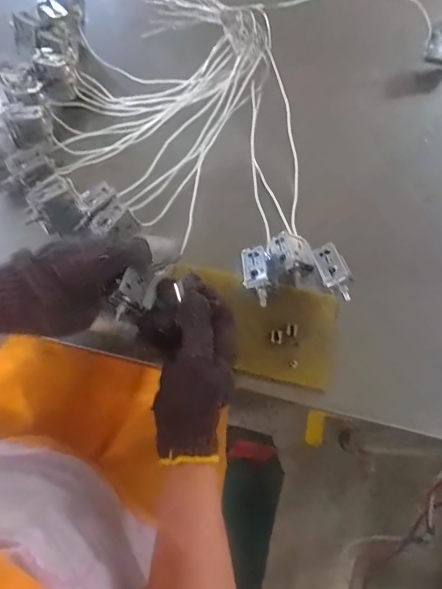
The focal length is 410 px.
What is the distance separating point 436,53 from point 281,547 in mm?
1213

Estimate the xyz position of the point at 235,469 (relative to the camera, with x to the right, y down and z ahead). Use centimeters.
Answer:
(4.1, 47.9, 113.4)

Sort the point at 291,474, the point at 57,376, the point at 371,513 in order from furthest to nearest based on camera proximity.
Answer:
the point at 291,474, the point at 371,513, the point at 57,376

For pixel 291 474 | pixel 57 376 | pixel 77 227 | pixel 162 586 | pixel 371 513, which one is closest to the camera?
pixel 162 586

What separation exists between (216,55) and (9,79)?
243 mm

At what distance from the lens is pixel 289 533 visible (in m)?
1.165

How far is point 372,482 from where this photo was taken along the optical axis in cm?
115.9

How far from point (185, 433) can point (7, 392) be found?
0.285 metres

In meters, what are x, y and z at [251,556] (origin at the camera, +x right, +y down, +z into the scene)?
(0.079, 0.691, 1.088)

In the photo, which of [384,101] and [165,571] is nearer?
[165,571]

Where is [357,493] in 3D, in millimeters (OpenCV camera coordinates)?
(366, 533, 1109)

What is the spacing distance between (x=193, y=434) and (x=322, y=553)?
1.001 m

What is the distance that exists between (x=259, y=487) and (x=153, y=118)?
98.7 centimetres

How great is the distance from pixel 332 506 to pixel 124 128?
3.577 ft

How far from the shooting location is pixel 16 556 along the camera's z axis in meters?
0.293

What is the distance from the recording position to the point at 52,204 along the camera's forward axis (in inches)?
16.53

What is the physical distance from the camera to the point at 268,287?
39.9cm

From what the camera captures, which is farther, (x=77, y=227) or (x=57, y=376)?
(x=57, y=376)

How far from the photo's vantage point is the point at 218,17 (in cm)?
47.6

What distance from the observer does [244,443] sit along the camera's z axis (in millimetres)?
1148

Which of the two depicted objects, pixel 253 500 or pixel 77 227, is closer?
pixel 77 227

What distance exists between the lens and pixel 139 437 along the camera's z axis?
520 mm

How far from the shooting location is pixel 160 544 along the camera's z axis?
0.338 meters
